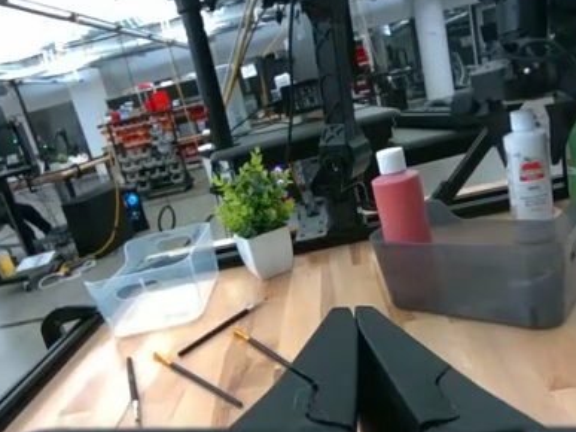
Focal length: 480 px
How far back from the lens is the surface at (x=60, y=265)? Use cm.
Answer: The depth is 383.6 centimeters.
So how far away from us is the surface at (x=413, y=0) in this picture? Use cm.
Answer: I'd estimate 401.0 centimeters.
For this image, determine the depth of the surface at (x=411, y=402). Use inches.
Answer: Roughly 2.5 inches from the viewpoint.
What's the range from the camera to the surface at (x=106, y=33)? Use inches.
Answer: 188.0 inches.
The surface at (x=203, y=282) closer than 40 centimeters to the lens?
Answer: No.
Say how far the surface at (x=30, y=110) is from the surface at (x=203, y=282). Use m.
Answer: Around 4.896 meters, point to point.
